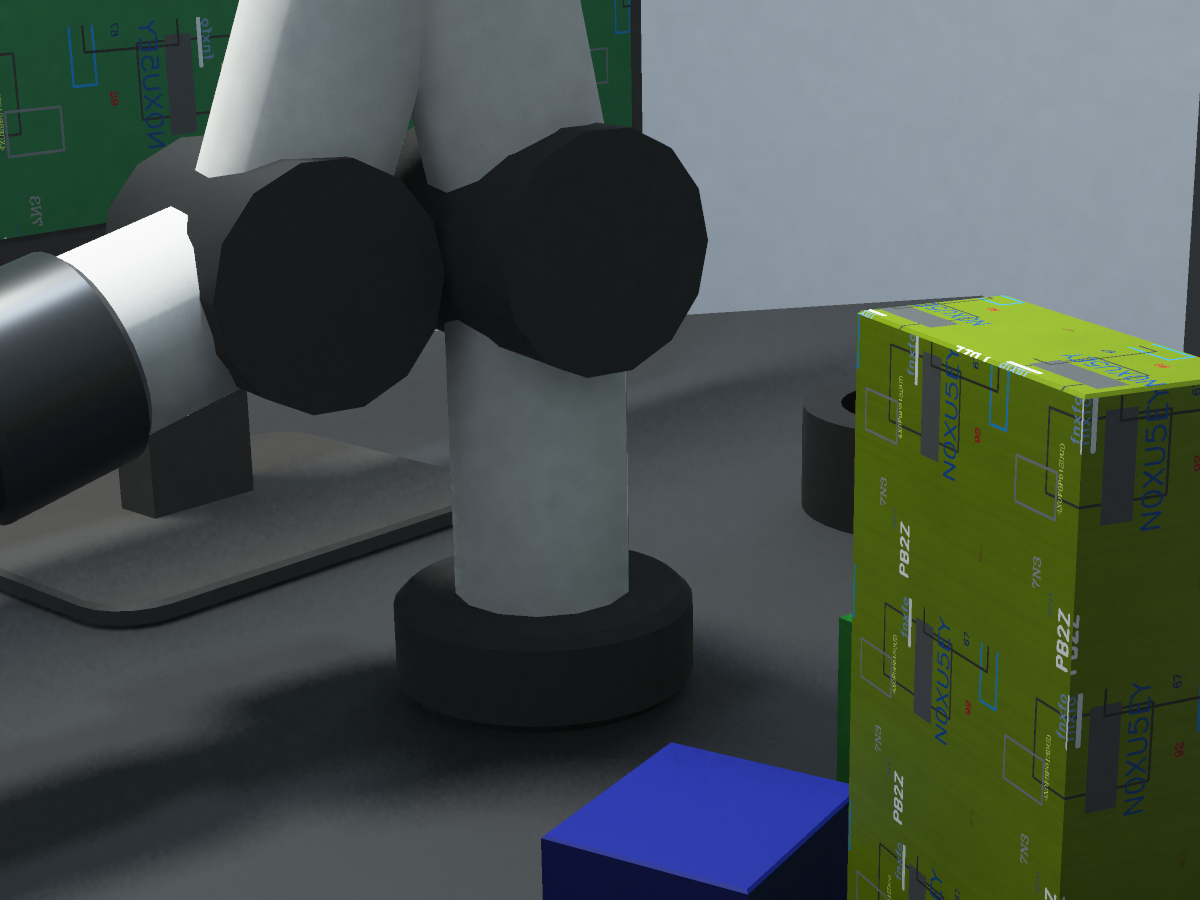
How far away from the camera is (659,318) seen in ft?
2.154

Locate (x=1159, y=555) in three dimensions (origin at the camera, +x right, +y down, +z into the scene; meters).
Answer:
(0.115, 0.022, 0.407)

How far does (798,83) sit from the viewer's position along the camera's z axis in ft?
14.038

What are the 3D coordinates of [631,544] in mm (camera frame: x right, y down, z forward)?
(14, 41, 860)

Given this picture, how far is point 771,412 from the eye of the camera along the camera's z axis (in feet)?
3.509

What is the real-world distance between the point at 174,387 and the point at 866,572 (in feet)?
0.772

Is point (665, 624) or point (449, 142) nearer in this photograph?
point (449, 142)

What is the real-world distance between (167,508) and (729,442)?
29.3 cm

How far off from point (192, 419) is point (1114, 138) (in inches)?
128.67

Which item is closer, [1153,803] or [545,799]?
[1153,803]

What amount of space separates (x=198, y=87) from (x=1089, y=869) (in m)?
0.557

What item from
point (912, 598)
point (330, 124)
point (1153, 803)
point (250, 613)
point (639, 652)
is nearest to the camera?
point (1153, 803)

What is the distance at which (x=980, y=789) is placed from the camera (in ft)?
1.461

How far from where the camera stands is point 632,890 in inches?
20.10

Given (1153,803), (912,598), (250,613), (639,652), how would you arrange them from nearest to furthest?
1. (1153,803)
2. (912,598)
3. (639,652)
4. (250,613)

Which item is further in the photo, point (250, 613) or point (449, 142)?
point (250, 613)

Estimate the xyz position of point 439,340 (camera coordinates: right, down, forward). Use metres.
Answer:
(-0.102, -0.069, 1.256)

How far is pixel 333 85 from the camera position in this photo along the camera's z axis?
1.999 feet

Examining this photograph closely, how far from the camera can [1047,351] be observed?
42.7 centimetres

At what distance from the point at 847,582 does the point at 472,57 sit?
29.5 centimetres

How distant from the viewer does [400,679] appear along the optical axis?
2.297 ft

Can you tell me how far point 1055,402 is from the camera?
1.312 feet

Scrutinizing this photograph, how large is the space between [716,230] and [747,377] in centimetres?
339.0
